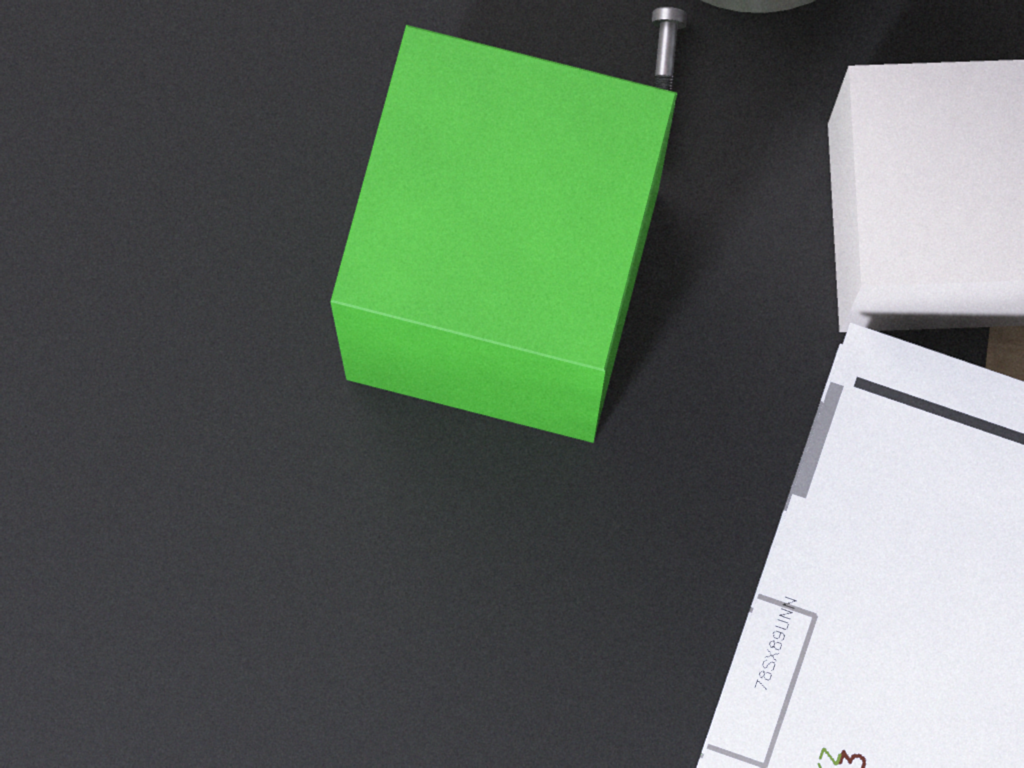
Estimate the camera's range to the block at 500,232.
Approx. 70.8 cm.

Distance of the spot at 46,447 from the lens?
Approx. 78.1 cm.

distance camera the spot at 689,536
Approx. 77.9 cm.

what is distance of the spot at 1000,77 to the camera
Approx. 75.0 cm.

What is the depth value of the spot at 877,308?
Approx. 76.4 cm.

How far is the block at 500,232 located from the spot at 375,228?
Approx. 2.4 cm.

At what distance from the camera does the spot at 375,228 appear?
Approx. 70.8 cm.

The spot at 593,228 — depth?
Approx. 70.8 cm.

